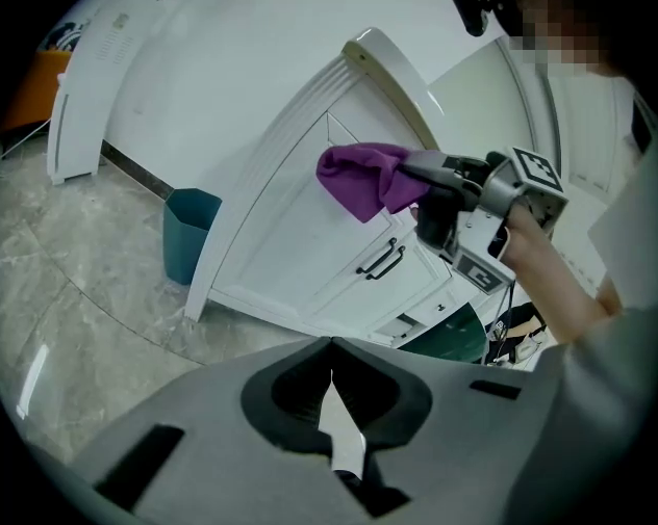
Measure how far the black handles at (380, 261) and the cloth at (356, 179) are from each other. Use millimeters. Number only.
Answer: 212
Estimate how far the spot at pixel (383, 168) lies from the spot at pixel (232, 265) in the physical scene. Use millimeters. Number only.
Answer: 334
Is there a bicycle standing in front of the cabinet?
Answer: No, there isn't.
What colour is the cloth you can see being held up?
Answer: The cloth is purple.
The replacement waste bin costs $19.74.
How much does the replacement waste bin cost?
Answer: The replacement waste bin costs $19.74.
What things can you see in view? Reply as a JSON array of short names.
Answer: ["cloth", "gripper", "cabinet", "bin", "tiled floor", "wall", "person's arm"]
